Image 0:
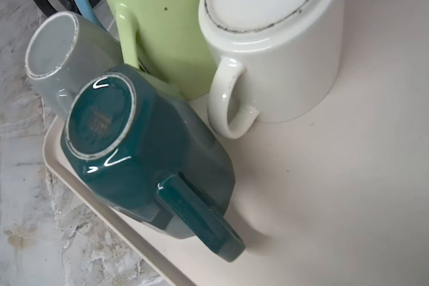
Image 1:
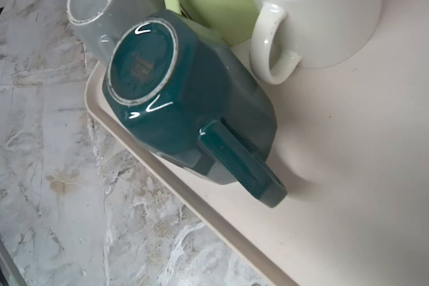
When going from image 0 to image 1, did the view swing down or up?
Down.

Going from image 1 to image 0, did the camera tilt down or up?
Up.

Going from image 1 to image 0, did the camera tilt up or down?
Up.

